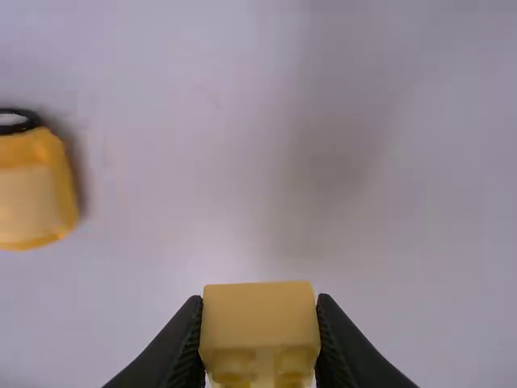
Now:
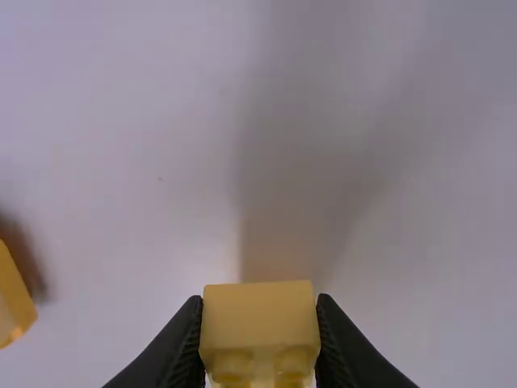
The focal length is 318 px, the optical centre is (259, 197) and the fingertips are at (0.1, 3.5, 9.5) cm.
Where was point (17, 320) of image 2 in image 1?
[63, 218]
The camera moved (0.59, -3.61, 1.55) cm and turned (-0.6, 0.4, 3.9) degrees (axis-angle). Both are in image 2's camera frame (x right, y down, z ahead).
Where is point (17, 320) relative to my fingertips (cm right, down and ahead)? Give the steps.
Same point in image 1: (63, 218)
Lens distortion: small
Without the rotation = (63, 218) rotated by (0.6, -0.4, -3.9) degrees = (62, 228)
Shift in y = 228 - 320 = -92 px
Pixels from centre = 228 - 197 = 31 px
Depth = (focal length * move down - pixels from centre * move ahead) / shift = (318 * (-3.61) - 31 * 1.55) / (-92) = (-1147.98 - 48.05) / (-92) = -1196.03 / (-92) = 13.0 cm
Right of the camera = (x - centre x) * depth / focal length = (17 - 259) * 13.0 / 318 = -9.9 cm
Down from the camera = (y - centre y) * depth / focal length = (320 - 197) * 13.0 / 318 = 5.0 cm
From the fingertips = (right, down, depth) - fingertips = (-9.9, 5.0, 13.0) - (0.1, 3.5, 9.5) = (-10.0, 1.5, 3.5) cm
Is that point where the fingertips would close? no
